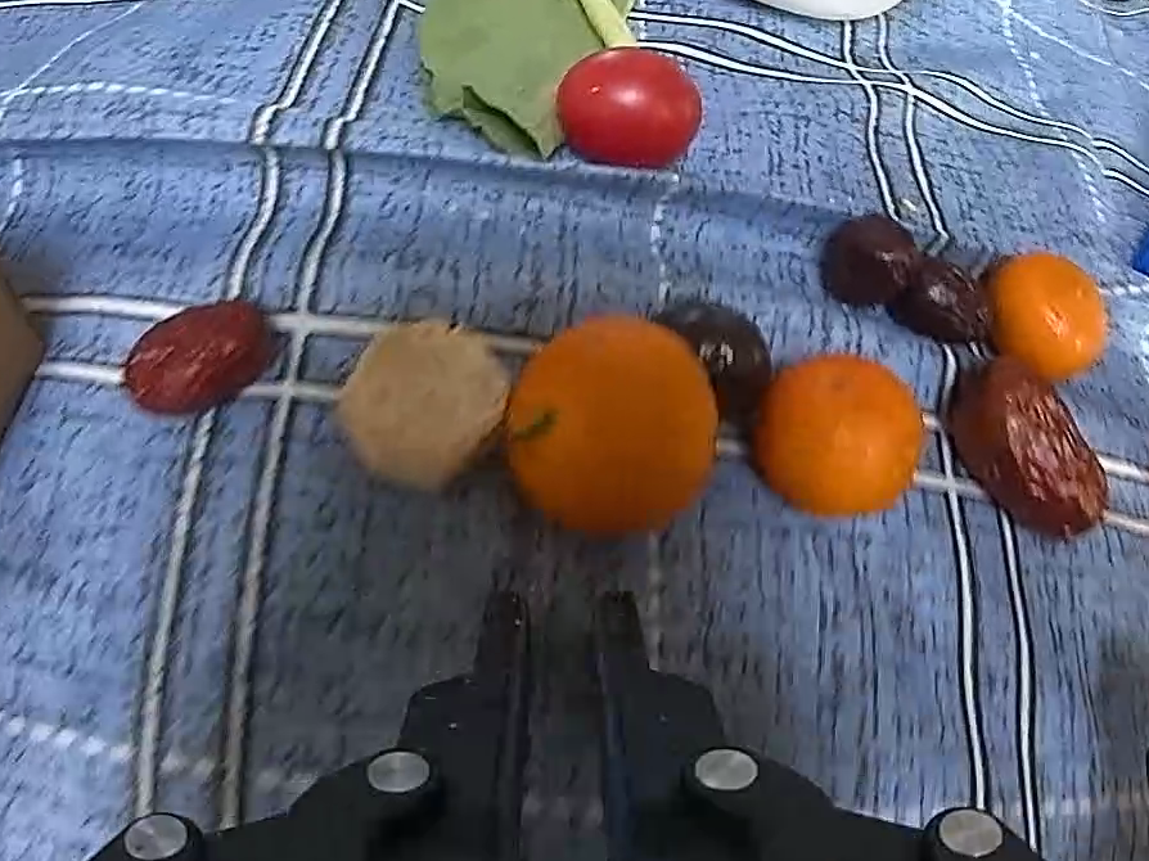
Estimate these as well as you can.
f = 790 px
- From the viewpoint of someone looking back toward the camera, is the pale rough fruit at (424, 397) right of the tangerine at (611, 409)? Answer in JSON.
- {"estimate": "yes"}
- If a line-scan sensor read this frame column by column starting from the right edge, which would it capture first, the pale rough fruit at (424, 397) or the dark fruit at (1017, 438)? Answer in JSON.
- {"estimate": "the dark fruit"}
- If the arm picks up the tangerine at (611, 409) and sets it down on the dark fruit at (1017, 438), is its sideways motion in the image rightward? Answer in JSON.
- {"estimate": "yes"}
